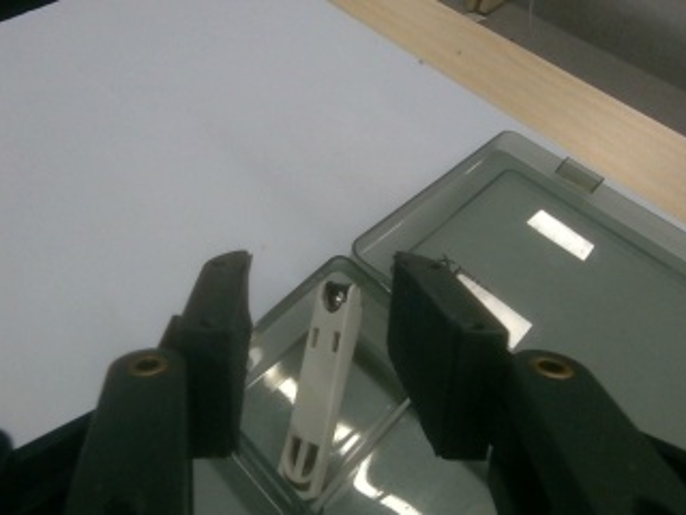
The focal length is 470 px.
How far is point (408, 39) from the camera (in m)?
0.326
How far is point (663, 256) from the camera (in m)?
0.206
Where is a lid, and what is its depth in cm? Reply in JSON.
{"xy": [554, 258], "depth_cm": 20.6}
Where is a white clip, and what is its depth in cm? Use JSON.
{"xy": [320, 391], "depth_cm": 15.4}
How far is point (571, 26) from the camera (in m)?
1.392
